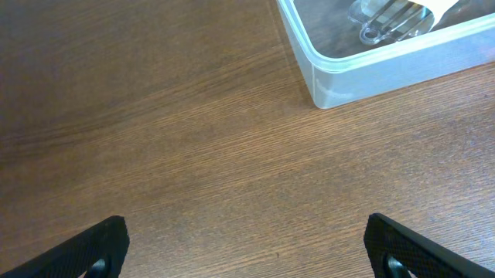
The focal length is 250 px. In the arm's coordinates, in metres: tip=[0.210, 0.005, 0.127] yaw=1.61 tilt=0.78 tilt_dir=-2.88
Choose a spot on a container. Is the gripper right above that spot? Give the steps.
Container: at (353, 70)
Going straight down, the gripper lands at: (280, 222)
Gap right in the picture ≈ 0.057 m
Gap up in the picture ≈ 0.092 m
Picture right, in the arm's axes = (cos(yaw), sin(yaw)) = (cos(1.61), sin(1.61)) = (-0.039, 0.999)
Picture up, in the arm's axes = (-sin(yaw), cos(yaw)) = (-0.999, -0.039)
Move = gap right × picture right + gap up × picture up = 0.057 × (-0.039, 0.999) + 0.092 × (-0.999, -0.039) = (-0.094, 0.053) m
New position = tip + move = (0.210, 0.005) + (-0.094, 0.053) = (0.116, 0.058) m
Distance to move = √((-0.094)² + 0.053²) = 0.108 m
Lined up (within 0.02 m)? 0.108 ≥ 0.02, so no
